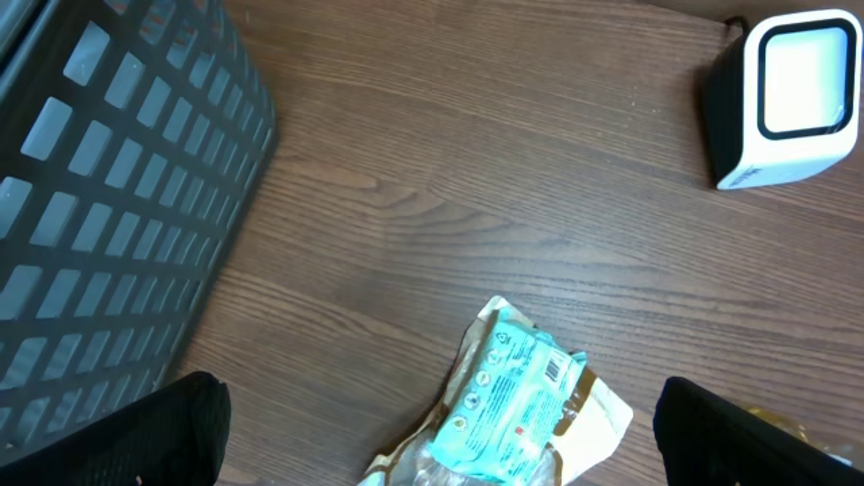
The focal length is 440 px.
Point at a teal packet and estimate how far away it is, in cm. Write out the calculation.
Position in the image: (490, 440)
Edge pixels: (466, 381), (553, 426)
Apparent size = sqrt((553 - 466)^2 + (426 - 381)^2) = 98 px
Actual size ≈ 7.4 cm
Distance = focal length * actual size / apparent size = 440 * 7.4 / 98 = 33.2 cm
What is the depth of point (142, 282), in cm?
27.9
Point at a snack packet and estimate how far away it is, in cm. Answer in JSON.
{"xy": [529, 419], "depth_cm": 33.2}
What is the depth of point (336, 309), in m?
0.400
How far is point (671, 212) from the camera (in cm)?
40.0
